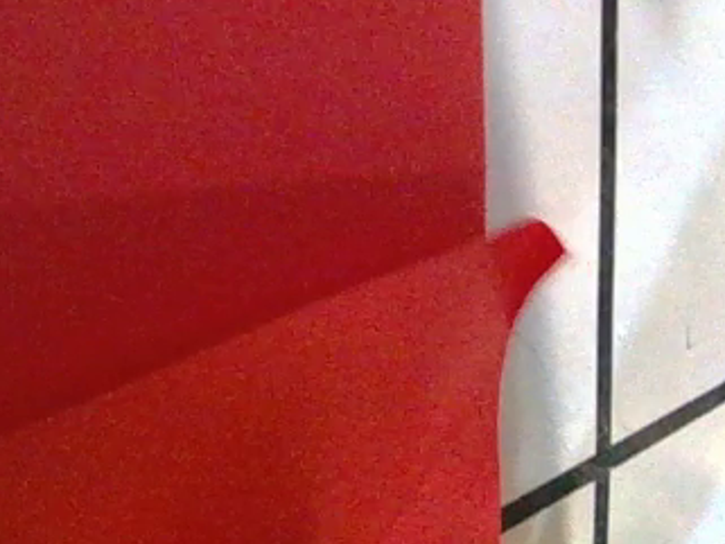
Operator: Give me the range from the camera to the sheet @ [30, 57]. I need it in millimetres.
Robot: approx. 66 millimetres
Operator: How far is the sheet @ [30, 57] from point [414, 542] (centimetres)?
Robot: approx. 6.8 centimetres
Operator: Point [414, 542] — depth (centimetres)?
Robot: approx. 10.3 centimetres
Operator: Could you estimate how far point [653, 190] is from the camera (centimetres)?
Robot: approx. 13.4 centimetres
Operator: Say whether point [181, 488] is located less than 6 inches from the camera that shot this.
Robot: yes
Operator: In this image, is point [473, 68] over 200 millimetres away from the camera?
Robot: no
